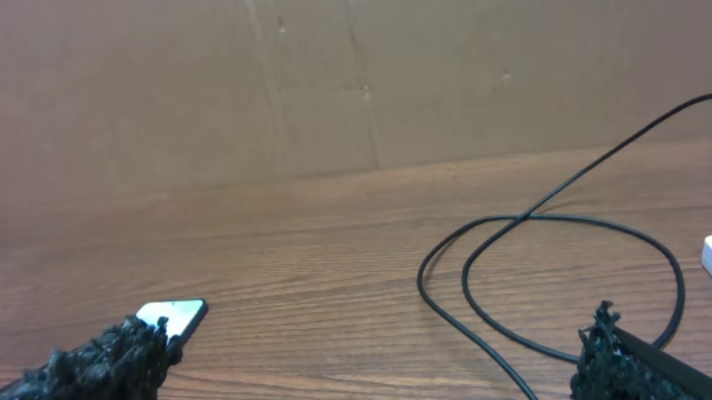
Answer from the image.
- point (x=44, y=303) or point (x=676, y=242) farther away: point (x=44, y=303)
- point (x=480, y=86) or point (x=250, y=290) farther away: point (x=480, y=86)
- point (x=708, y=2) z-depth: 46.9 centimeters
- Euclidean point (x=118, y=295)–point (x=483, y=174): 47.0 centimeters
